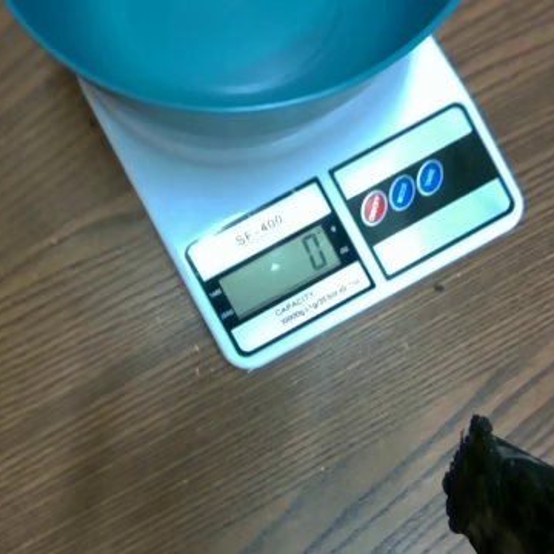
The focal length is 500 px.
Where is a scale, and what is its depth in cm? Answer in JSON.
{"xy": [310, 214], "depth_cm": 22.4}
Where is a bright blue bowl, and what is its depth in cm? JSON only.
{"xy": [217, 56], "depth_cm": 21.6}
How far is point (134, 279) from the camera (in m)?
0.24
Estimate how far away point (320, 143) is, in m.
0.22
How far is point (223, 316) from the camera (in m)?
0.22
